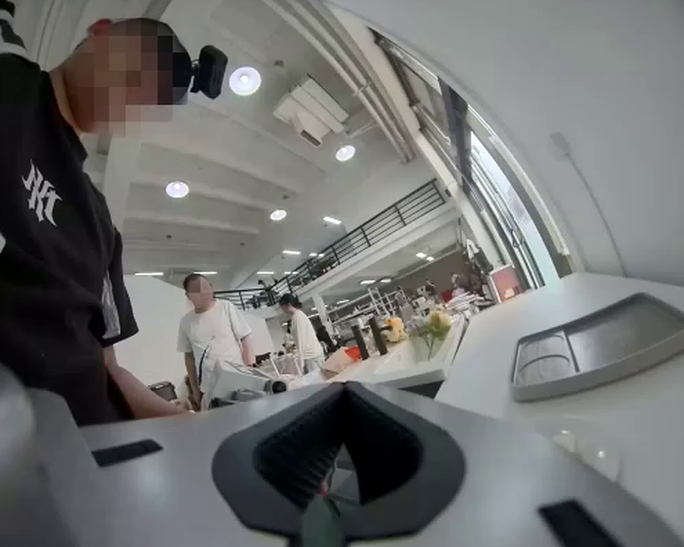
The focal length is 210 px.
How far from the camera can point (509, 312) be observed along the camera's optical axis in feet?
2.549

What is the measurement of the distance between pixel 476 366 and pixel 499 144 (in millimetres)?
2252

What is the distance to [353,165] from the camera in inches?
213.19

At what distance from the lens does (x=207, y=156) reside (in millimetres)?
3531

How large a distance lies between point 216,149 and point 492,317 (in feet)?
16.390

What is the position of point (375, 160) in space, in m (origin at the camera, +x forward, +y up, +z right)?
(5.367, 3.124, 0.911)

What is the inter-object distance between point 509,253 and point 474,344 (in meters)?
3.159

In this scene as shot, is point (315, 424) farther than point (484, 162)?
No

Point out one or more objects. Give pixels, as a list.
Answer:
- empty grey tray (603, 340)

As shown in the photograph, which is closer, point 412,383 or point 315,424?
point 315,424

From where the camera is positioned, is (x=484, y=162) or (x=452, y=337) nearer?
(x=452, y=337)

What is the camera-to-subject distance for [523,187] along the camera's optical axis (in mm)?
1554

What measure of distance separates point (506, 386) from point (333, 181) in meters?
6.046

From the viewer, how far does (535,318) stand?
535 millimetres

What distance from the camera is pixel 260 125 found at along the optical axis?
350.2 centimetres

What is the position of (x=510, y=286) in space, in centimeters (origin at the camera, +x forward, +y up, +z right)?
(298.4, -20.6, 287.2)

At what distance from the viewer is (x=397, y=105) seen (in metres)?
3.496

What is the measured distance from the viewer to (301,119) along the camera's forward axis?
3.510 meters
